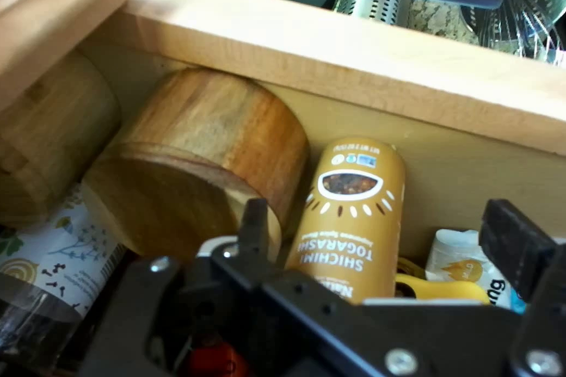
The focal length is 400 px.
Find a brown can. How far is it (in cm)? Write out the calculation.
Location: (352, 220)
Edge pixels: (305, 202), (400, 233)
Size in pixels = √((400 − 305)² + (233 − 202)²) = 100 px
Actual size ≈ 4.4 cm
Distance from the camera = focal length × actual size ÷ size in pixels = 400 × 4.4 ÷ 100 = 17.6 cm
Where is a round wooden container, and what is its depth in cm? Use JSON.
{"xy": [208, 133], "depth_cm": 16.2}
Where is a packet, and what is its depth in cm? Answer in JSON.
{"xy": [459, 254], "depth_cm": 23.9}
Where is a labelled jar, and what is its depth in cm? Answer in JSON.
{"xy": [50, 268], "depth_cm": 21.7}
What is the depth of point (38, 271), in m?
0.21
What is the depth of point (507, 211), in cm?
14.6
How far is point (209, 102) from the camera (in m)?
0.17
